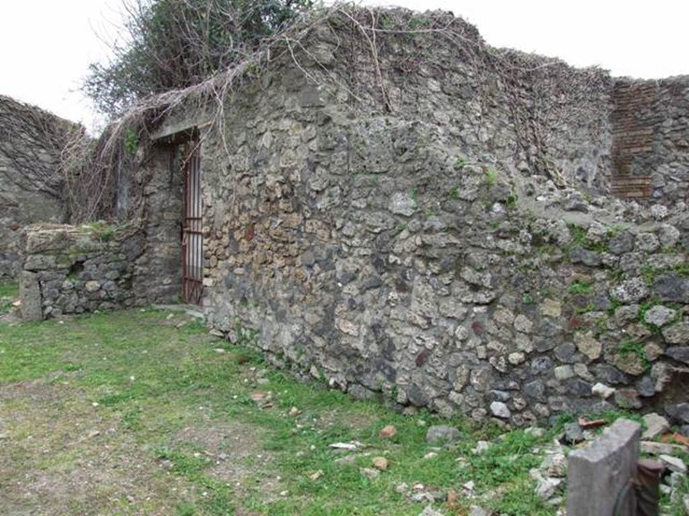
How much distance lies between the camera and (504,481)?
111 inches

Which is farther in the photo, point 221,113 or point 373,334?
point 221,113

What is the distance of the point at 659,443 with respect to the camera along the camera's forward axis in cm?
264

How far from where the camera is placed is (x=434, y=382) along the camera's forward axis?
3.89 meters

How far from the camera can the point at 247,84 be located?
5781 mm

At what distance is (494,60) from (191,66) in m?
3.55

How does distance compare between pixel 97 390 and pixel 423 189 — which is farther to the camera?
pixel 97 390

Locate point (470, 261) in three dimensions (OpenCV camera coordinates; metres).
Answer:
(0.82, 0.02, 3.69)

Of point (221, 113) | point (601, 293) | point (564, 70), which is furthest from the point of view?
point (564, 70)

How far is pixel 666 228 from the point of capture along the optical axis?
9.59 ft

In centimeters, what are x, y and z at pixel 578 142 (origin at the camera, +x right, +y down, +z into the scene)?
(315, -156, 767)

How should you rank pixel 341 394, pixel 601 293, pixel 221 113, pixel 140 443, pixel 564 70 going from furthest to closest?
1. pixel 564 70
2. pixel 221 113
3. pixel 341 394
4. pixel 140 443
5. pixel 601 293

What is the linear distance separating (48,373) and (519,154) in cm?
540

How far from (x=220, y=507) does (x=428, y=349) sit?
170cm

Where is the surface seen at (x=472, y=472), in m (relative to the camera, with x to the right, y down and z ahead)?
(0.67, 1.14, 3.02)

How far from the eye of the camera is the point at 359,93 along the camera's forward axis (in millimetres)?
5113

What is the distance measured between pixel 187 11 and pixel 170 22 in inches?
13.1

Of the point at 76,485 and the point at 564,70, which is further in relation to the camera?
the point at 564,70

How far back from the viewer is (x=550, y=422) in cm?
327

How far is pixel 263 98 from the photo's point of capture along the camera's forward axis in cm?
554

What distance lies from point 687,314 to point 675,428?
0.56 metres

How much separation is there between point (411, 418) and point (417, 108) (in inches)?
118

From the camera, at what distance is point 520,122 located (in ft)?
21.5
